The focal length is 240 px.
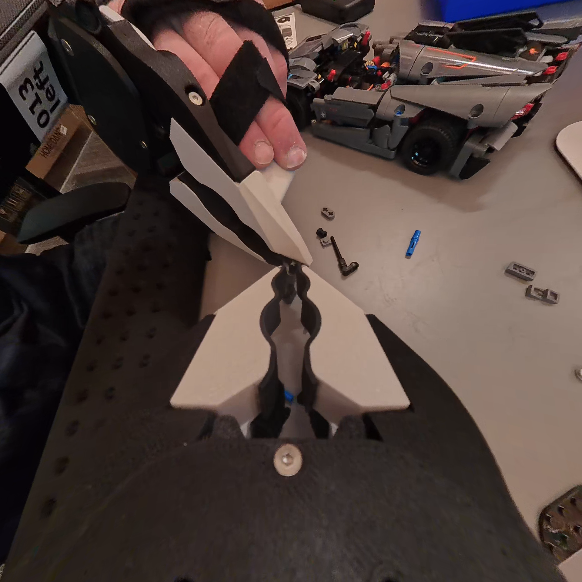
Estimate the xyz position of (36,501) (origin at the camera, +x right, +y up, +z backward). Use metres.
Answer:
(-0.163, -0.135, -0.156)

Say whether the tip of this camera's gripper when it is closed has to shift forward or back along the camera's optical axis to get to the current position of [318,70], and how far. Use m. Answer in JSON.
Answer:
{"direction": "forward", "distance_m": 0.112}

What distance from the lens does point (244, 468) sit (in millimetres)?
48

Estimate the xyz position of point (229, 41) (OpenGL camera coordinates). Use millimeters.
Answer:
(-30, 120, -118)

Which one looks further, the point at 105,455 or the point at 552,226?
the point at 552,226

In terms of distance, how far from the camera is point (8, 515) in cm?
26.1

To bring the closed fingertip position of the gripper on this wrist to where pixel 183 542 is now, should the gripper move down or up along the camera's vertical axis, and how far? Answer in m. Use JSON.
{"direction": "down", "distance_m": 0.055}

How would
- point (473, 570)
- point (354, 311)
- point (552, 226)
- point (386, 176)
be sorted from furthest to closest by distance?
point (386, 176)
point (552, 226)
point (354, 311)
point (473, 570)

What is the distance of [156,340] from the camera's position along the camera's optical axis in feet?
0.622

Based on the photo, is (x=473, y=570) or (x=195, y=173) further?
(x=195, y=173)

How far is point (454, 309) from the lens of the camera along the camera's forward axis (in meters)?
0.177

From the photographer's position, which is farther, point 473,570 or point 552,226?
point 552,226

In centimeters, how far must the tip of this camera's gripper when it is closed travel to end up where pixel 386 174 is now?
16.5

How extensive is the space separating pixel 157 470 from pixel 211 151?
0.123 meters

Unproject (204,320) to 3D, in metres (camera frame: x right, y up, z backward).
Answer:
(-0.032, -0.011, -0.092)

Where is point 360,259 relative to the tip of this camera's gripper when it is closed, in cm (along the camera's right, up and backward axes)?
(5.9, 1.2, -5.6)

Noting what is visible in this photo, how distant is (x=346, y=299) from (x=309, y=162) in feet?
0.736

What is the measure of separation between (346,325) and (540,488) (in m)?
0.150

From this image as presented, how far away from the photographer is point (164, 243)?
0.232 metres

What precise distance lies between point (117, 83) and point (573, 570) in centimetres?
30.9

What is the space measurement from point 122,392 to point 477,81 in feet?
1.130

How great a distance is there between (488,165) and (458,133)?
5.3 centimetres

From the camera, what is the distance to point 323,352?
3.09 inches

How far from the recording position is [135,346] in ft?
0.625

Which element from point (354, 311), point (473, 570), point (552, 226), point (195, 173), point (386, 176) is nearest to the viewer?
point (473, 570)

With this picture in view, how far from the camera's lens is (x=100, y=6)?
0.101 meters

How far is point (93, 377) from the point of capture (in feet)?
0.609
